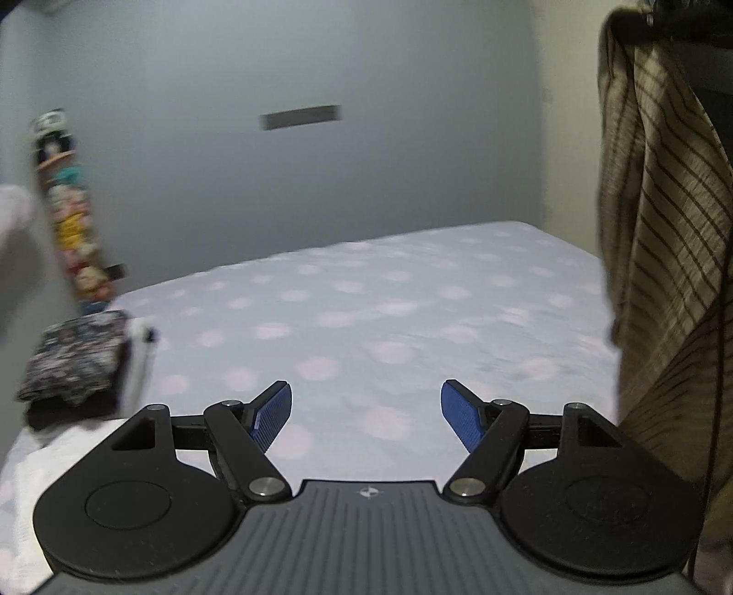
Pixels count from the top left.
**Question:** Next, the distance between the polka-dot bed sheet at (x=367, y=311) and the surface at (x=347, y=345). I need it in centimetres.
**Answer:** 11.7

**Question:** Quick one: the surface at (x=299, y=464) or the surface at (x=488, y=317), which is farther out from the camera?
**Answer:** surface at (x=488, y=317)

